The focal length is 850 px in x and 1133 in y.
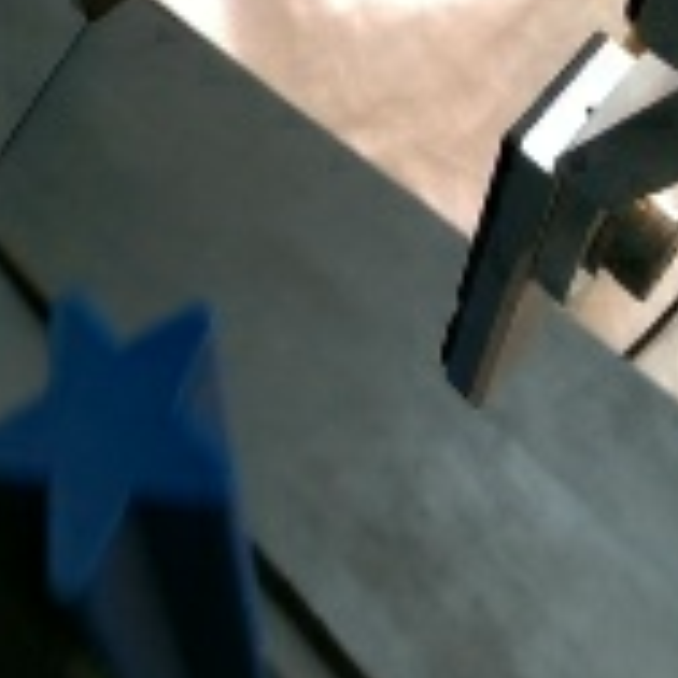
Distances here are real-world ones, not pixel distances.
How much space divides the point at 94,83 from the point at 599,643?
0.39 m

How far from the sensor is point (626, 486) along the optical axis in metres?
0.40

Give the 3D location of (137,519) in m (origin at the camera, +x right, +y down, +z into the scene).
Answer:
(-0.031, 0.021, 0.127)

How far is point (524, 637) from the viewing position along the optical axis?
35.4 cm

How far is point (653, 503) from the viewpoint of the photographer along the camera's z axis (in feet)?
1.31

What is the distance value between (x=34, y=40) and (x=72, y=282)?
16.0 centimetres

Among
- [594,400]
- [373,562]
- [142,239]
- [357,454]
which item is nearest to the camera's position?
[373,562]

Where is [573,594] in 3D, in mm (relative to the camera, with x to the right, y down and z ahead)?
(96, 79, 367)

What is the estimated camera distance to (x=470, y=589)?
0.36 metres

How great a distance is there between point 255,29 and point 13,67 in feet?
0.72

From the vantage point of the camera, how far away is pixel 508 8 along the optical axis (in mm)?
594

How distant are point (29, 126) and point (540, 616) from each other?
36.1 cm

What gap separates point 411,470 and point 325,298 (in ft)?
0.30

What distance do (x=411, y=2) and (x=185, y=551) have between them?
0.54m

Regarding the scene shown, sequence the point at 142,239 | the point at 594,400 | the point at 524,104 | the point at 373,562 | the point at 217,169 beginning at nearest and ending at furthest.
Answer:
the point at 373,562, the point at 594,400, the point at 142,239, the point at 217,169, the point at 524,104

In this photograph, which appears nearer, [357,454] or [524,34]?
[357,454]

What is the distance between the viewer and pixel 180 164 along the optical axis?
496 mm

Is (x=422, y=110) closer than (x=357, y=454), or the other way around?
(x=357, y=454)

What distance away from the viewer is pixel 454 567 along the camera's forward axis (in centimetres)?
36.7

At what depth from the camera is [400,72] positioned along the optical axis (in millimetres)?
616

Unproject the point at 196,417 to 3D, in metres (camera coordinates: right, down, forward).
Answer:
(-0.024, 0.010, 0.139)

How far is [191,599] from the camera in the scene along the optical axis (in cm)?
14.3

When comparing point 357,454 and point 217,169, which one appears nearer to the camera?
point 357,454
